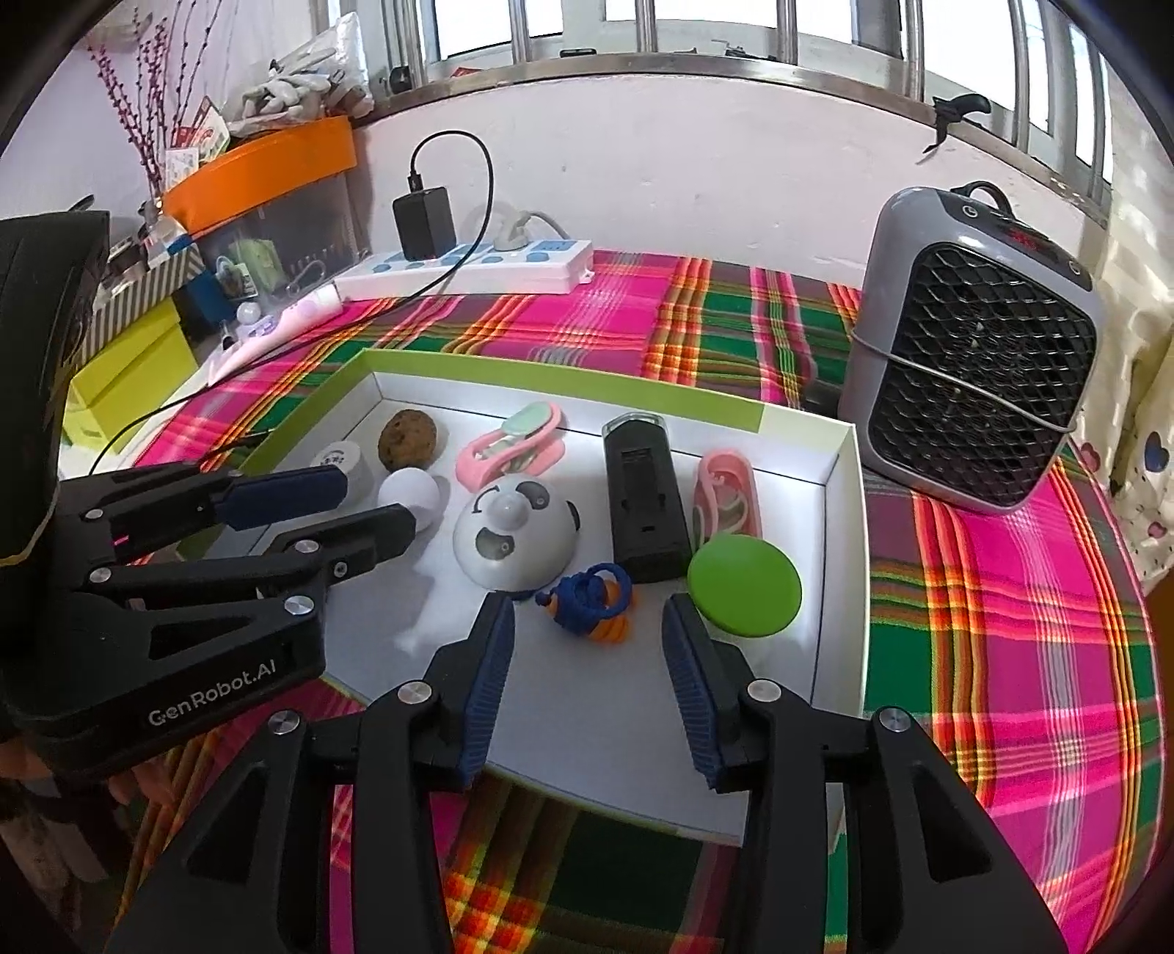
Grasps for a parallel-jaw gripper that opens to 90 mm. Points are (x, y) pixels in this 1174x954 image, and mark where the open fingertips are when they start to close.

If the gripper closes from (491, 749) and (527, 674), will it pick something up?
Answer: No

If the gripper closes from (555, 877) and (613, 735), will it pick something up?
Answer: Yes

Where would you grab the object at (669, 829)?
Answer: [[602, 859], [633, 775]]

